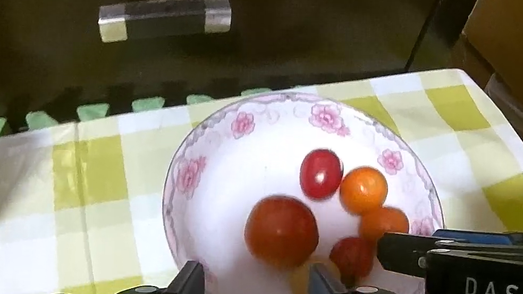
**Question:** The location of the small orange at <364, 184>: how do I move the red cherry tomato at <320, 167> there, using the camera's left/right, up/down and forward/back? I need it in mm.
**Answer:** right by 28 mm; down by 11 mm; back by 11 mm

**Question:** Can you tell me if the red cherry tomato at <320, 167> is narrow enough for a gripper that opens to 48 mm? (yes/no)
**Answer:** yes

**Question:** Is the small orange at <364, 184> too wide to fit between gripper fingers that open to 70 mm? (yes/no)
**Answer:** no

